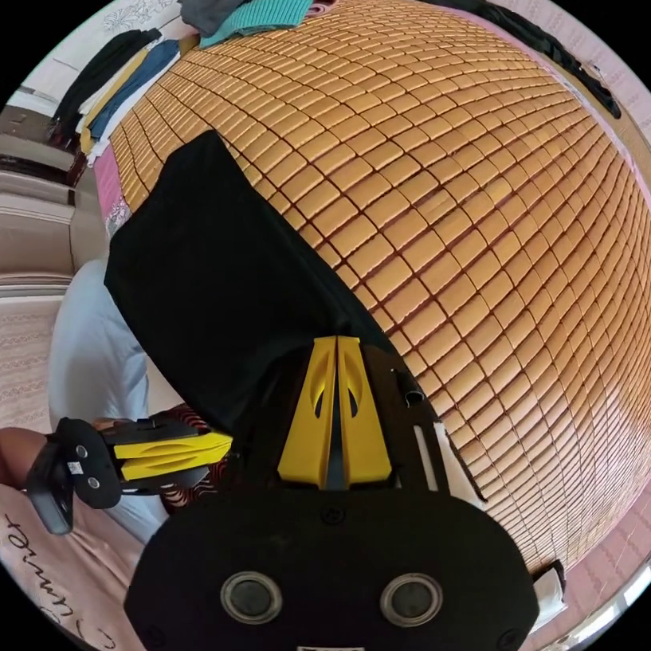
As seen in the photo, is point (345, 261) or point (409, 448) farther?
point (345, 261)

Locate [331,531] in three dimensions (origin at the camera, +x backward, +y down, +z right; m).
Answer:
(-0.037, 0.046, 0.001)

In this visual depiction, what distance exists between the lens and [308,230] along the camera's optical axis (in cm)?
19.4

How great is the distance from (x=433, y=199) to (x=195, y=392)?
303mm

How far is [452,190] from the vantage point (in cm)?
17.6

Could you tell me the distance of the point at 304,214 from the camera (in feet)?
0.636

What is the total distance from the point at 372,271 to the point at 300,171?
12.4 cm

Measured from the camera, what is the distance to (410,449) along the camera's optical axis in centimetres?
6.0

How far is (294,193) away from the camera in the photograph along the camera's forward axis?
0.639 feet

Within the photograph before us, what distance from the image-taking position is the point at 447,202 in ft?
0.582

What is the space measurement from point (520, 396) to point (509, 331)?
74mm

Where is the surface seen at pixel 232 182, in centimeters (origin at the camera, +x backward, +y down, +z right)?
(-19.0, -14.4, -9.4)

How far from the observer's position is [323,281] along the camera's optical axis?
0.182 m

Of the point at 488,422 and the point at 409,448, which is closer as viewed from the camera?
the point at 409,448

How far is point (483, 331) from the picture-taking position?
180mm

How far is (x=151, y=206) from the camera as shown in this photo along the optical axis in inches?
7.91

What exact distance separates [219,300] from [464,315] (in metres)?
0.227

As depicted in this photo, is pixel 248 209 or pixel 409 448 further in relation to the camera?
pixel 248 209

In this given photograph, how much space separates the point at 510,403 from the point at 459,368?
0.081 metres

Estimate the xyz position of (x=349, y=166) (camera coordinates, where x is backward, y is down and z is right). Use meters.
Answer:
(-0.187, -0.156, 0.022)

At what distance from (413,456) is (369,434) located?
0.64 inches
